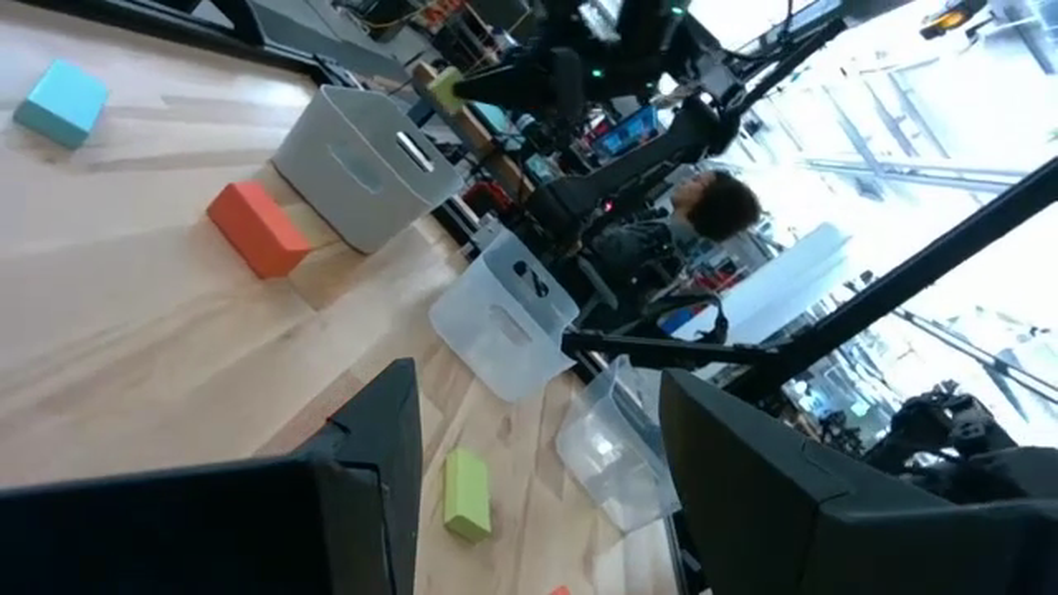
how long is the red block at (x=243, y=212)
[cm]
around 6.7 cm
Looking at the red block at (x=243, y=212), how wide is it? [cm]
around 4.1 cm
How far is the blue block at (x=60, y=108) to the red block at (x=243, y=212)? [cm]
around 10.4 cm
